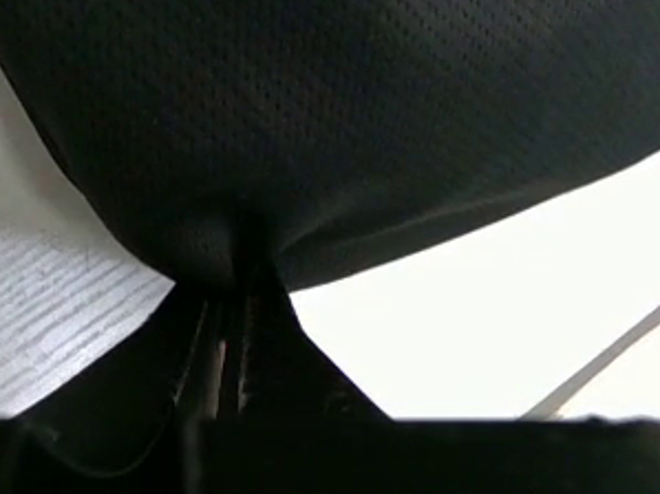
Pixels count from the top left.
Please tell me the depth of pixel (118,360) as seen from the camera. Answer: Depth: 3.8 in.
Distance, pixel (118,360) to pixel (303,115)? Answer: Around 1.8 in, point to point.
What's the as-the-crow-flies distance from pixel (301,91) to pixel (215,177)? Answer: Somewhere around 0.7 in.
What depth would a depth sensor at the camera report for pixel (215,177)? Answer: Close to 4.7 in.
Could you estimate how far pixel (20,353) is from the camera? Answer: About 5.4 in from the camera.
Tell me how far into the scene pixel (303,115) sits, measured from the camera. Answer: I'd estimate 4.8 in.
